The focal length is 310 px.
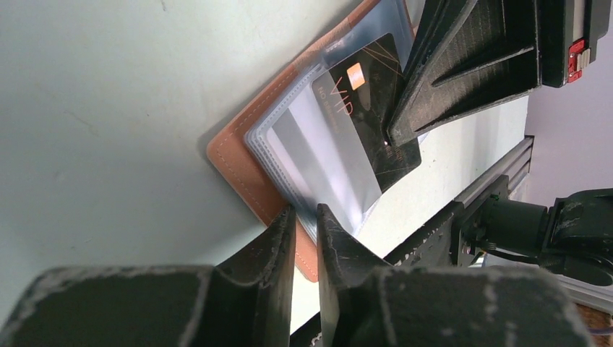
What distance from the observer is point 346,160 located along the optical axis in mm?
161

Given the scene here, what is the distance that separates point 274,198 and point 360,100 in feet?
0.221

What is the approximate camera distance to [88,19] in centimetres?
8.8

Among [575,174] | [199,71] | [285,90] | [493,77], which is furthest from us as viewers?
[575,174]

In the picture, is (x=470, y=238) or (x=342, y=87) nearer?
(x=342, y=87)

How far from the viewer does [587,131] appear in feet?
1.777

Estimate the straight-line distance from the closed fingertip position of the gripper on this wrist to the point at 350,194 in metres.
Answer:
0.031

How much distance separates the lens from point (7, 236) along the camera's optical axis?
8.2 cm

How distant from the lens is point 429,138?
26.3 centimetres

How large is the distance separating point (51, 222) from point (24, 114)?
0.030 m

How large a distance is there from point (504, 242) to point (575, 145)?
347 mm

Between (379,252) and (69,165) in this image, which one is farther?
(379,252)

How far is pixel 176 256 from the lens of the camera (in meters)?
0.117

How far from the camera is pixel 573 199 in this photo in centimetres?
33.7

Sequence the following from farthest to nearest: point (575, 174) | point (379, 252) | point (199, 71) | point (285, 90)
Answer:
point (575, 174), point (379, 252), point (285, 90), point (199, 71)

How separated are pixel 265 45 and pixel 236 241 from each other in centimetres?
8.5

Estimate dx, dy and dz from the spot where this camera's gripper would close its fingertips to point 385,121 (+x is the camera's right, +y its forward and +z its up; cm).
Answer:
(4.5, 2.6, 4.8)

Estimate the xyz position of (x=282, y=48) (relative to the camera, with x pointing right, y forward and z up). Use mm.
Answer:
(-11, 138, 56)

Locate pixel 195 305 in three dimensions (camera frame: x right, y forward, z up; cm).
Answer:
(-1.2, 3.2, -1.3)

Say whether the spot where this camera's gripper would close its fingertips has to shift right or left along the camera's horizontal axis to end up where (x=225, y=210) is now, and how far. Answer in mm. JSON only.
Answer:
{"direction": "left", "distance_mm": 33}

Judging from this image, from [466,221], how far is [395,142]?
216 millimetres

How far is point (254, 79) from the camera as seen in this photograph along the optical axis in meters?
0.130

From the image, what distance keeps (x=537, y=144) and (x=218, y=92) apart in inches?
26.76

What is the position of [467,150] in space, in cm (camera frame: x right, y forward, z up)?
(17.4, 33.9, 2.7)

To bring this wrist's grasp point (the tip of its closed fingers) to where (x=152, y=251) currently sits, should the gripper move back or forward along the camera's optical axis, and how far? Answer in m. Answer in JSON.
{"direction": "back", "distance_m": 0.039}

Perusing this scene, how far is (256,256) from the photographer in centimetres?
8.5
